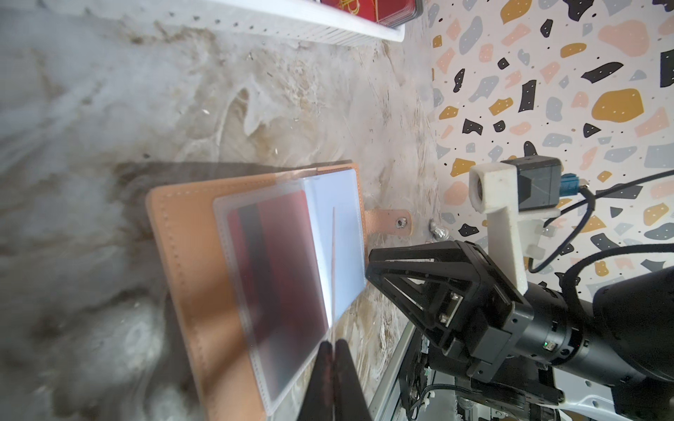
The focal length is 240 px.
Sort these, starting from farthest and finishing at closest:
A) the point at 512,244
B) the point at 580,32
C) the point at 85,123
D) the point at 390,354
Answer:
the point at 580,32 → the point at 390,354 → the point at 512,244 → the point at 85,123

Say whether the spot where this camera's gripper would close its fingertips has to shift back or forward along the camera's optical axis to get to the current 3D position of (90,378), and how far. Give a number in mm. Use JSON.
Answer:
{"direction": "back", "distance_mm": 25}

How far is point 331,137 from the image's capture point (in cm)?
17.6

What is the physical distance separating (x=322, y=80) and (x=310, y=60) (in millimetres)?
14

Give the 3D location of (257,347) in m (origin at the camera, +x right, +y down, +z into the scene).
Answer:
(-0.032, 0.052, 0.101)

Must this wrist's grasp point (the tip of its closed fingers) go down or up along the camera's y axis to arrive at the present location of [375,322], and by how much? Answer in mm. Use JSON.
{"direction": "down", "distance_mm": 47}

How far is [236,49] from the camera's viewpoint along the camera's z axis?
110mm

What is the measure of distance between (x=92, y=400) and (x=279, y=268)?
0.07 meters

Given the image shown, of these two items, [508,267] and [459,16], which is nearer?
[508,267]

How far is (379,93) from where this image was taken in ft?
0.82

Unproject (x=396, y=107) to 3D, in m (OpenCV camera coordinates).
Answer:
(0.079, -0.130, 0.295)

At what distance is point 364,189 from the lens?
8.66 inches

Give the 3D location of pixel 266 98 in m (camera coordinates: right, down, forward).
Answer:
(-0.035, -0.060, 0.125)

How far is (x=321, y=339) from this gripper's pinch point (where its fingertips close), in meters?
0.05

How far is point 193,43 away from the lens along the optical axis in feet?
0.31

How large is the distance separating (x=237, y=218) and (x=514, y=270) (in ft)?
0.60

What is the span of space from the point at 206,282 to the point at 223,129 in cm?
6.2

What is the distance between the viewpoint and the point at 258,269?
0.10m

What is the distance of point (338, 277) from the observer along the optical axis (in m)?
0.17

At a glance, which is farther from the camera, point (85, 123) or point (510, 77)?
point (510, 77)

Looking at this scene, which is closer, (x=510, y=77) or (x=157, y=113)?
(x=157, y=113)

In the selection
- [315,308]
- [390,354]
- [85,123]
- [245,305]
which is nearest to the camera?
[85,123]

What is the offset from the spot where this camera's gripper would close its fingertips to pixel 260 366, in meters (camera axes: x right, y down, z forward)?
(-0.031, 0.009, 0.007)

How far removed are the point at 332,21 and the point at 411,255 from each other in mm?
170

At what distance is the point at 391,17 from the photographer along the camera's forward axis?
155mm

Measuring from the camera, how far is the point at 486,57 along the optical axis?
479mm

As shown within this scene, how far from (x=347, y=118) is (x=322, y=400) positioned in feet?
0.59
